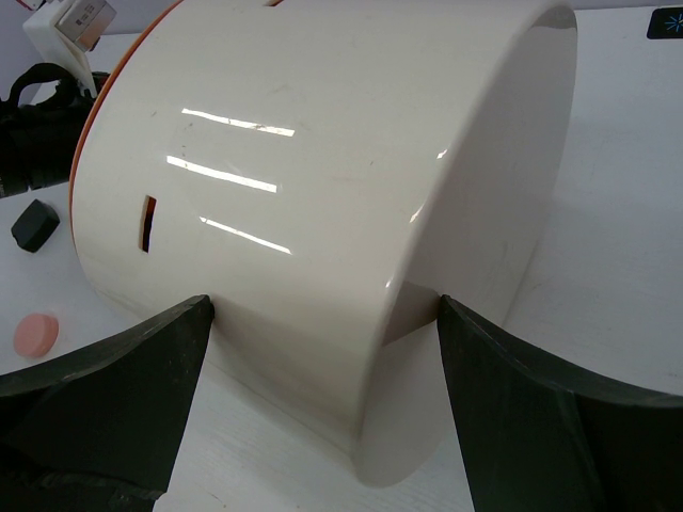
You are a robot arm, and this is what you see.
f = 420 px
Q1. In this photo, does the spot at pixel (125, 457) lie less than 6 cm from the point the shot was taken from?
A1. no

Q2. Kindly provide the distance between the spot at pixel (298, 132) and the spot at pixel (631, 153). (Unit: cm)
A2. 32.0 cm

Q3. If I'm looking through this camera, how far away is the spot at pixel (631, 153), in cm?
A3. 33.0 cm

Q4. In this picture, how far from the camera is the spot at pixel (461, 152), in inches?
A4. 4.5 in

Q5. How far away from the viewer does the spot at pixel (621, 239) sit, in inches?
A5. 12.3 in

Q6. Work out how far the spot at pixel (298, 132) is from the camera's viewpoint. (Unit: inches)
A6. 5.1 in

